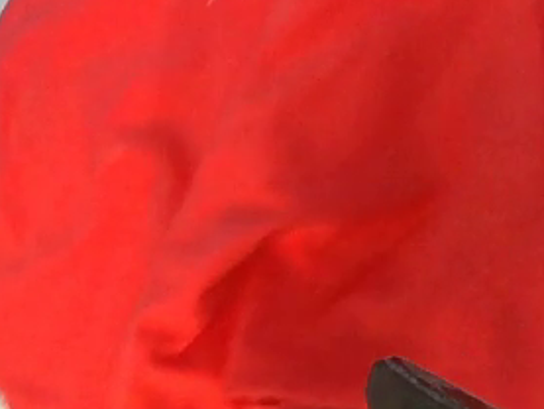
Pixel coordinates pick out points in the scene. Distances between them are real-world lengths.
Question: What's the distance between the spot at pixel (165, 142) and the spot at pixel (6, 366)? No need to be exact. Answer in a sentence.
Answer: The straight-line distance between the spot at pixel (165, 142) and the spot at pixel (6, 366) is 15 cm.

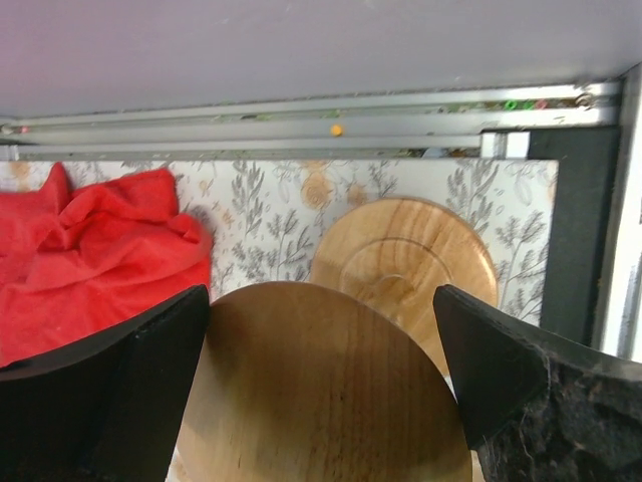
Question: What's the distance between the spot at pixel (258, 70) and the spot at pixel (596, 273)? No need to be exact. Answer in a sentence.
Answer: The straight-line distance between the spot at pixel (258, 70) and the spot at pixel (596, 273) is 30 cm.

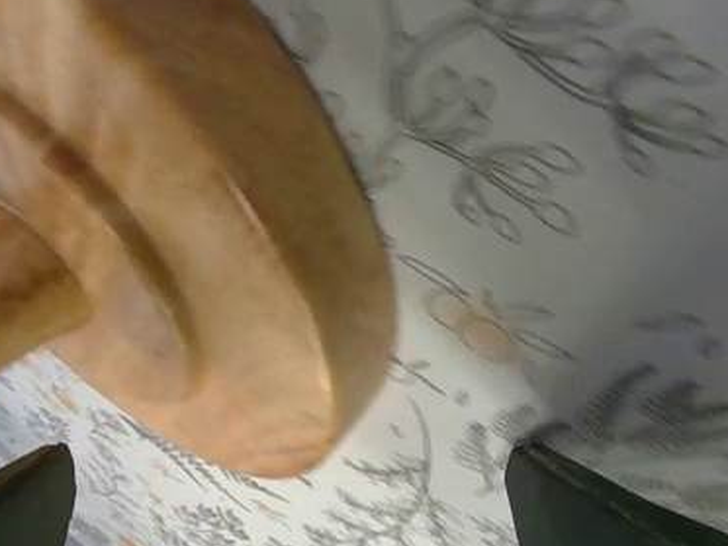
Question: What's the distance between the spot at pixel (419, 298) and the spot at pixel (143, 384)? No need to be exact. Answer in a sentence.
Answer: The straight-line distance between the spot at pixel (419, 298) and the spot at pixel (143, 384) is 7 cm.

